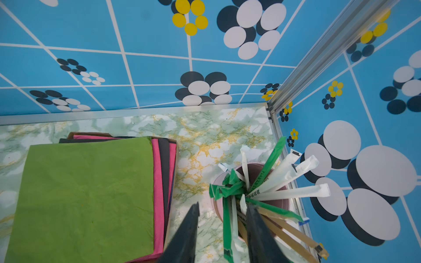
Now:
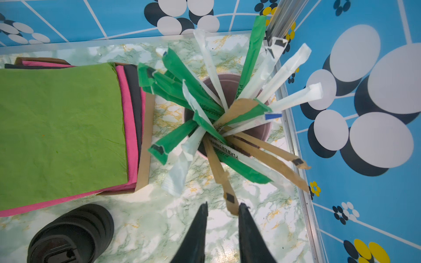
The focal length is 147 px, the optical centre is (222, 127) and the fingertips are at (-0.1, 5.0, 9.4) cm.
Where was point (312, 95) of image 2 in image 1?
[323, 193]
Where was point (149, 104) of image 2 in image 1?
[174, 169]
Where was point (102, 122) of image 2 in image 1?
[135, 190]
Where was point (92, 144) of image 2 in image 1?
[124, 213]
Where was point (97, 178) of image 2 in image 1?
[126, 249]
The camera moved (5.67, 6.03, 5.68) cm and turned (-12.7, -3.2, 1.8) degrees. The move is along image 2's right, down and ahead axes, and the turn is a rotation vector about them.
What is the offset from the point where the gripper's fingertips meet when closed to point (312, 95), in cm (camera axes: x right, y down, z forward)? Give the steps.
In image 1: (323, 193)
Lens distortion: small, but non-square pixels can throw off triangulation
Depth by eye ≈ 13.7 cm
Right of the camera ≈ 8.4 cm
Down from the camera ≈ -2.8 cm
Offset = (right, down, depth) − fingertips = (8.4, -2.8, 13.7) − (-0.1, 5.0, 9.4) = (8.5, -7.8, 4.3) cm
Between the fingers? no
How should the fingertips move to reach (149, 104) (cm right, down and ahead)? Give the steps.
In image 1: (174, 169)
Lens distortion: small
Corrected for the turn = (174, 169) rotated by (12.7, 3.2, -1.8) degrees = (185, 136)
Shift in x = 185 − 149 = 36 px
Pixels from centre = 185 − 222 = -37 px
Depth = (focal length × move right − pixels from centre × move ahead) / shift = (147 × 5.67 − (-37) × 5.68) / 36 = (833.49 − (-210.16)) / 36 = 1043.65 / 36 = 29.0 cm
Right of the camera ≈ -14.3 cm
Down from the camera ≈ -4.2 cm
Offset = (right, down, depth) − fingertips = (-14.3, -4.2, 29.0) − (-0.1, 5.0, 9.4) = (-14.2, -9.2, 19.6) cm
Between the fingers? no
